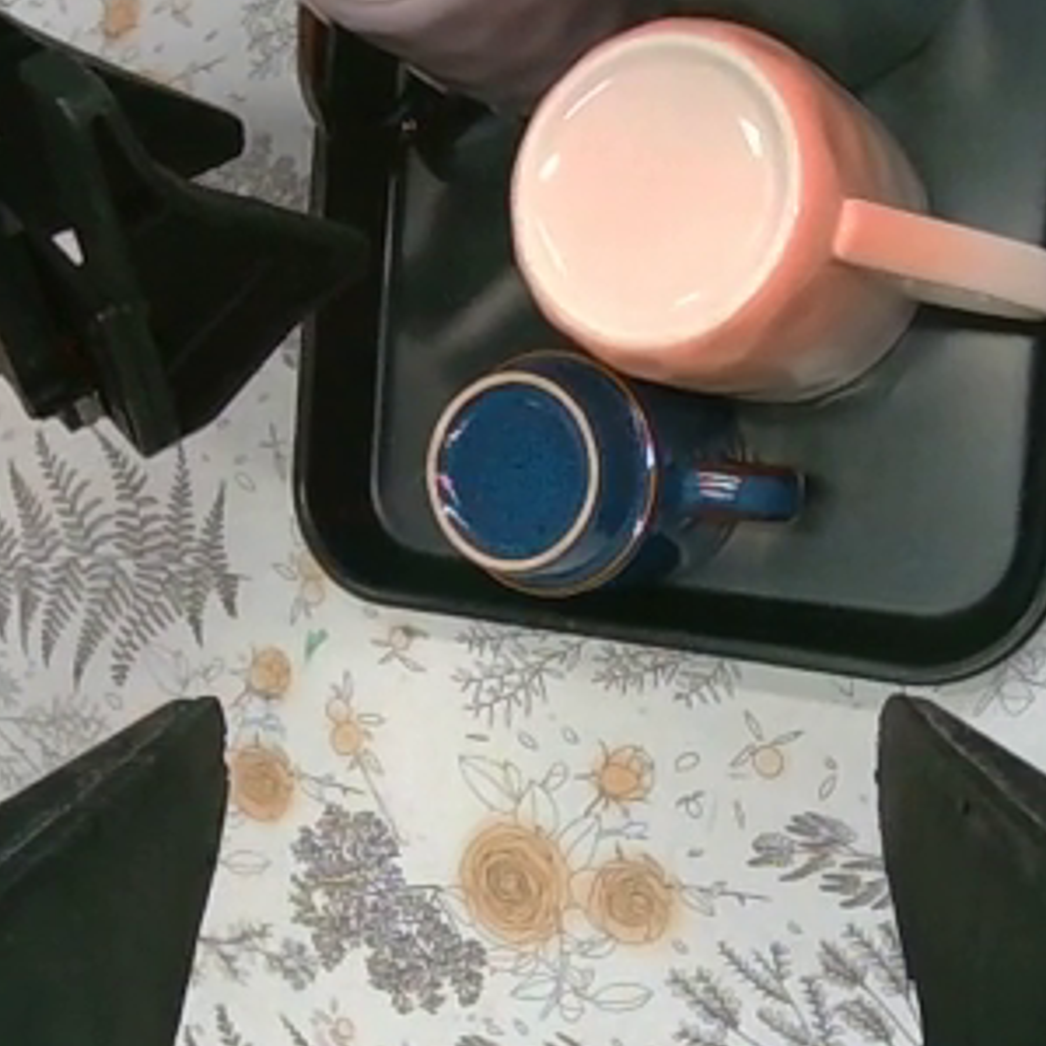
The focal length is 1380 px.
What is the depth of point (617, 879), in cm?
42.6
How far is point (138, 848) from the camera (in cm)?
11.9
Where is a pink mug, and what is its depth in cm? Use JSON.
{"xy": [725, 232], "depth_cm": 30.6}
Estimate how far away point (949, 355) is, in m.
0.37
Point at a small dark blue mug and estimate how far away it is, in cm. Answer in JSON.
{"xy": [578, 477], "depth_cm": 33.7}
